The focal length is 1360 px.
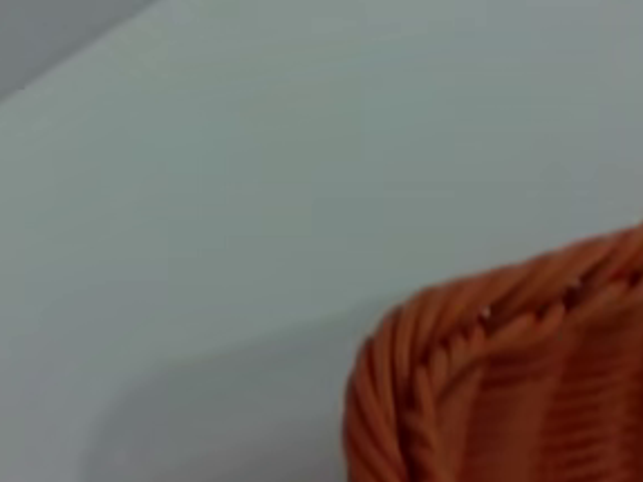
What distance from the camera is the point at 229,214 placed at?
1.144 ft

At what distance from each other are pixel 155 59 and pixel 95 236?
63 mm

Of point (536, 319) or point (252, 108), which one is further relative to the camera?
point (252, 108)

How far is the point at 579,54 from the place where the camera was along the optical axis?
41.8cm

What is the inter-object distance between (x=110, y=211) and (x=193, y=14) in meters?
0.075

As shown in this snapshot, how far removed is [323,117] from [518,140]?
56 mm

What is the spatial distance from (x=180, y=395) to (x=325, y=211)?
6.9 centimetres

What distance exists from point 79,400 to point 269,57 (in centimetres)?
12.2

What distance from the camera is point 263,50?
38.4 cm

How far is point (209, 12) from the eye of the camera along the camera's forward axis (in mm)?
386

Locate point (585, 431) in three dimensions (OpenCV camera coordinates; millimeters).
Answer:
(57, 41, 314)

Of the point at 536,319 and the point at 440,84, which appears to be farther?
the point at 440,84

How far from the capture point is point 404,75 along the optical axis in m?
0.393

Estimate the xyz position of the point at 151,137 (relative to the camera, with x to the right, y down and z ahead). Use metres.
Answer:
(-0.044, -0.027, 0.355)

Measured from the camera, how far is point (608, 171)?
1.292 feet

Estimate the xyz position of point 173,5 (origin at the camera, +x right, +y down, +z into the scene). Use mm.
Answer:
(-42, -67, 384)

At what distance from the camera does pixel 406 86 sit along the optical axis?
39.1 centimetres

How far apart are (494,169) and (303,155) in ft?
0.177

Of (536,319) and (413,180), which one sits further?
(413,180)

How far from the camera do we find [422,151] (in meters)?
0.379

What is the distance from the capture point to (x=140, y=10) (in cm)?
37.8
